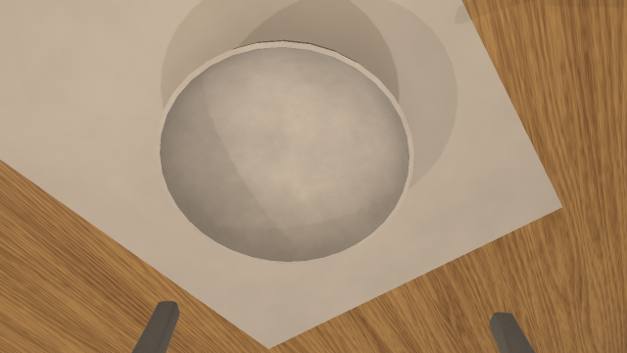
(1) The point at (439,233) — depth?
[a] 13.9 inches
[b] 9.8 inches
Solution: a
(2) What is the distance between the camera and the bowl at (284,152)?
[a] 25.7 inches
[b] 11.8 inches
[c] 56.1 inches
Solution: b
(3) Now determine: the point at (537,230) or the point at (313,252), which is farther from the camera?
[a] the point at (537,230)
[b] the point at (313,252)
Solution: a
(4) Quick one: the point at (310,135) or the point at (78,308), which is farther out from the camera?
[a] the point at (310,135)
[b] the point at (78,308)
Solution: b
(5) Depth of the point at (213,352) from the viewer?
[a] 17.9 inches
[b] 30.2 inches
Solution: a
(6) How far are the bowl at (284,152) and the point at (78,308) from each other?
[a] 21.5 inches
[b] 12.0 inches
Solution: b
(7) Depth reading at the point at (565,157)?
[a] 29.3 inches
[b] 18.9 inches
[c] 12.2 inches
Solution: c
